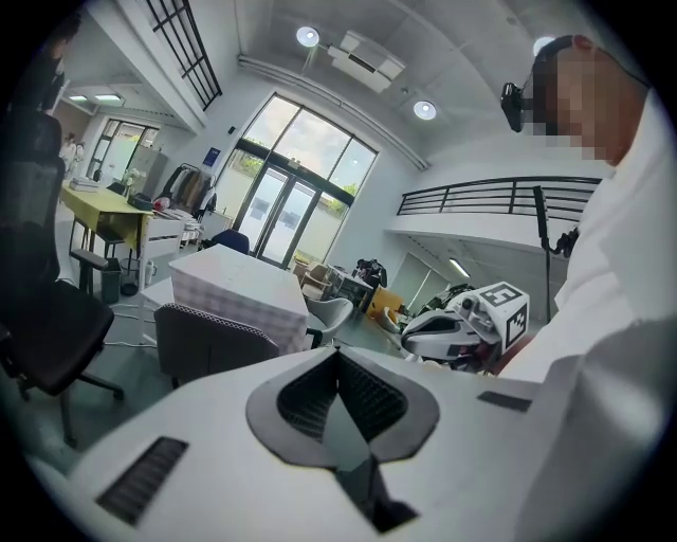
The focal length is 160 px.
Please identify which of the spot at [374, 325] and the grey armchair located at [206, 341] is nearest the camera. The grey armchair located at [206, 341]
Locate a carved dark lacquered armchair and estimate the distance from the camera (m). Not found
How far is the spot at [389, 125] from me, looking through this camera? Approximately 3.48 m
